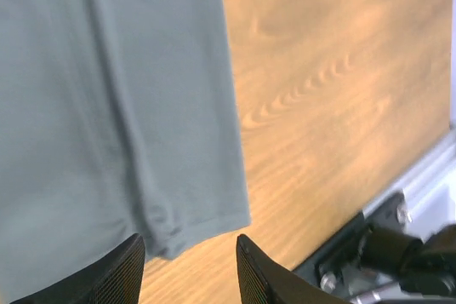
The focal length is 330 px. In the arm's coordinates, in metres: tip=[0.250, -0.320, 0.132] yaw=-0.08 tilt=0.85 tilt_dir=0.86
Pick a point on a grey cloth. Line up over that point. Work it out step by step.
Grey cloth: pixel (83, 121)
Where the gripper would land: (106, 197)
Error right in the picture ≈ -0.012 m
Error up in the picture ≈ 0.054 m
Picture right, in the arm's axes = (cos(yaw), sin(yaw)) = (cos(-0.08), sin(-0.08)) = (0.997, -0.080)
Picture up, in the arm's axes = (-sin(yaw), cos(yaw)) = (0.080, 0.997)
Move = error right × picture right + error up × picture up = -0.012 × (0.997, -0.080) + 0.054 × (0.080, 0.997) = (-0.008, 0.055) m
New position = tip + move = (0.250, -0.320) + (-0.008, 0.055) = (0.242, -0.265) m
Length of the move = √((-0.008)² + 0.055²) = 0.056 m
Already lined up (within 0.02 m)? 0.056 ≥ 0.02, so no
